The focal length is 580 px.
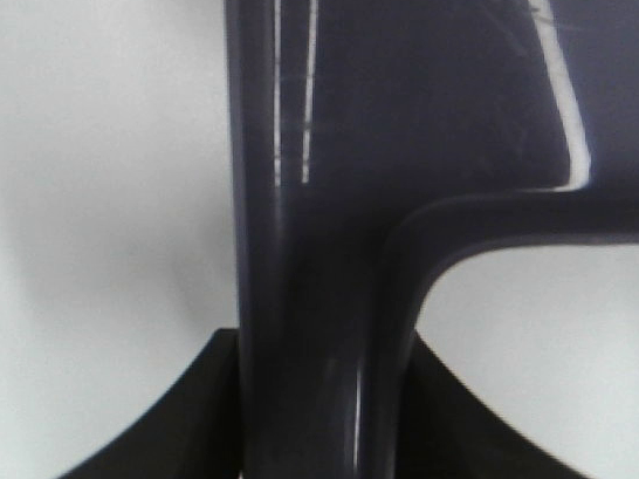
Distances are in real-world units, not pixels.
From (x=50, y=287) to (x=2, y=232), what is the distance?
0.02 meters

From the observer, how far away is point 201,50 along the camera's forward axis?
0.14 m

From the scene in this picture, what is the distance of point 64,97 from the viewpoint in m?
0.14

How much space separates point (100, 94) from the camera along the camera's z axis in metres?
0.14

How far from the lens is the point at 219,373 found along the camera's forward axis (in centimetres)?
9.7

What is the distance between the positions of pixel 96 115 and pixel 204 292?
5.4 cm

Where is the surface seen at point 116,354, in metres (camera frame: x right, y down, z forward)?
(-0.058, 0.033, 0.167)

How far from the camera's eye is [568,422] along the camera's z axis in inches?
6.98

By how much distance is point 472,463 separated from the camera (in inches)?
2.90

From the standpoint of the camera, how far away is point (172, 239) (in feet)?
0.51

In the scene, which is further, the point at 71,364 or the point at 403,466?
the point at 71,364

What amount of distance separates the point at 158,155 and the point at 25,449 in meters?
0.10

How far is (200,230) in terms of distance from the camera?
0.503 ft

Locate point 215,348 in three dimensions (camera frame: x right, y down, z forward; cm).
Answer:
(-1.9, 2.0, 10.6)

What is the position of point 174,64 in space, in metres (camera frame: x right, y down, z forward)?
(-0.035, -0.042, 0.137)

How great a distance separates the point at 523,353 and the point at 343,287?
0.07m

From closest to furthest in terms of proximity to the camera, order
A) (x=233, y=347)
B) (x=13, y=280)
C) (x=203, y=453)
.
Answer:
(x=203, y=453)
(x=233, y=347)
(x=13, y=280)

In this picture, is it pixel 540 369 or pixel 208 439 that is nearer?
pixel 208 439

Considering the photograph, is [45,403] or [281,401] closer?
[281,401]

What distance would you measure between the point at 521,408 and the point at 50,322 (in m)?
0.14

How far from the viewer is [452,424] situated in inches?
3.27

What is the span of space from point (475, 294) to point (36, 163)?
12.1 cm

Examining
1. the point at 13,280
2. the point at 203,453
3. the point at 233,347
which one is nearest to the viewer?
the point at 203,453
